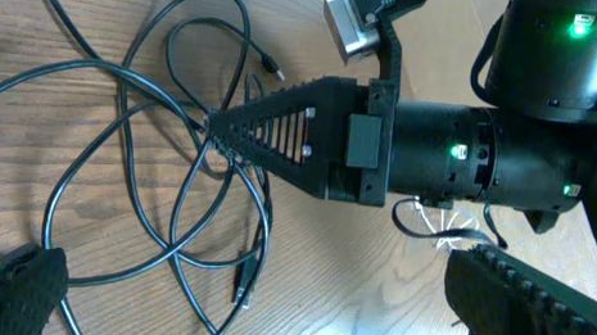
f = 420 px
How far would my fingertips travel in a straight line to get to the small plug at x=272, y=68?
Around 15.3 in to the small plug at x=272, y=68.

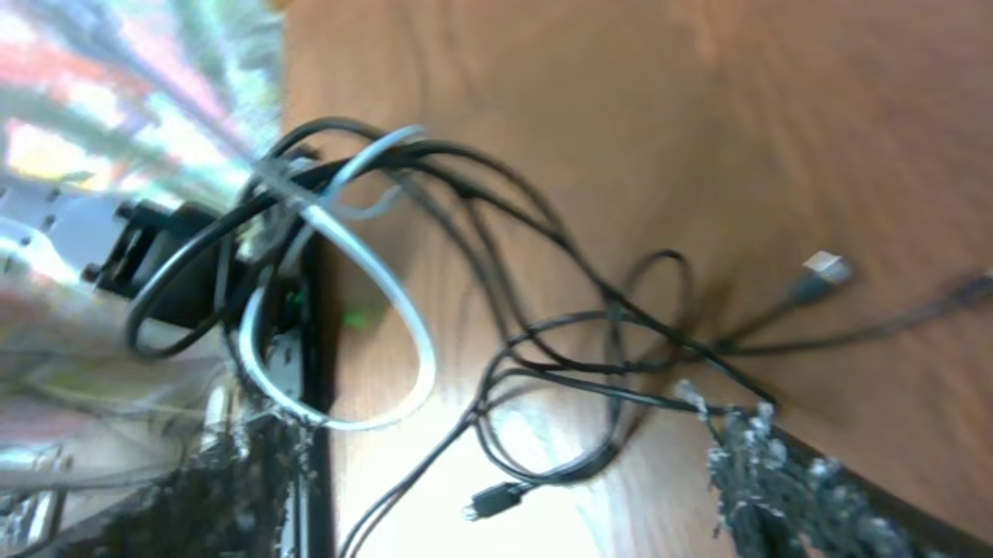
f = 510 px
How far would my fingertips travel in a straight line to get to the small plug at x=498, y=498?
Around 10.0 in to the small plug at x=498, y=498.

